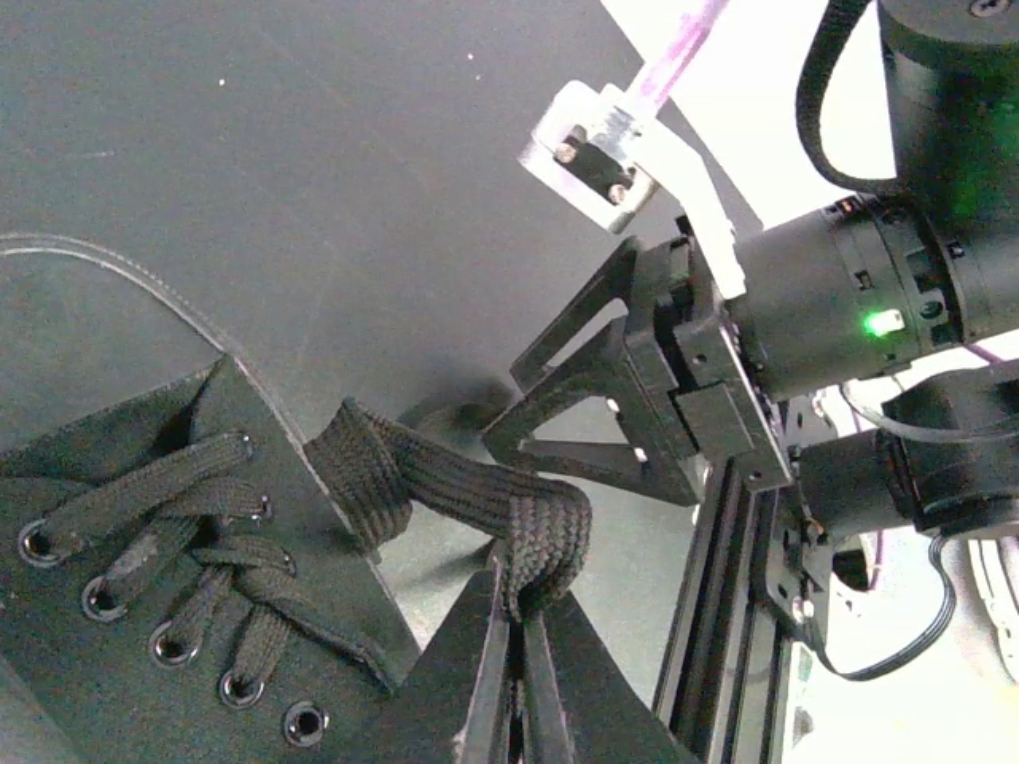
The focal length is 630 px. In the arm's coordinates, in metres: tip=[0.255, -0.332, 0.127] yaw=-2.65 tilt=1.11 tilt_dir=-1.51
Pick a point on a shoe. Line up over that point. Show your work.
Shoe: pixel (199, 613)
Where the gripper would land: (320, 642)
Error right in the picture ≈ -0.026 m
Error up in the picture ≈ 0.004 m
Picture right, in the arm's axes = (cos(yaw), sin(yaw)) = (cos(-2.65), sin(-2.65)) = (-0.882, -0.472)
Picture up, in the arm's axes = (-sin(yaw), cos(yaw)) = (0.472, -0.882)
Move = error right × picture right + error up × picture up = -0.026 × (-0.882, -0.472) + 0.004 × (0.472, -0.882) = (0.025, 0.009) m
Goal = tip + move = (0.255, -0.332) + (0.025, 0.009) = (0.280, -0.323) m
Distance to move = √(0.025² + 0.009²) = 0.027 m
Lined up before the move (within 0.02 m)? 0.027 ≥ 0.02, so no
